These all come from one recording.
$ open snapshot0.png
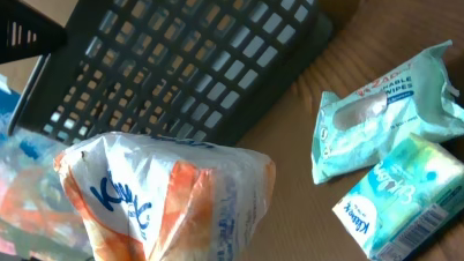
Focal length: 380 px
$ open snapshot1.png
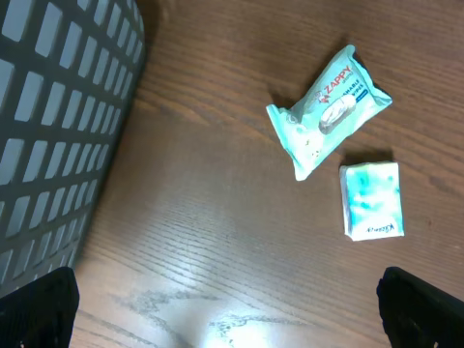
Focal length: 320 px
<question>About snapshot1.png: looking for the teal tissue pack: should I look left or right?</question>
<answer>right</answer>
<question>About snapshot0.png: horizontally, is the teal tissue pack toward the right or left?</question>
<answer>right</answer>
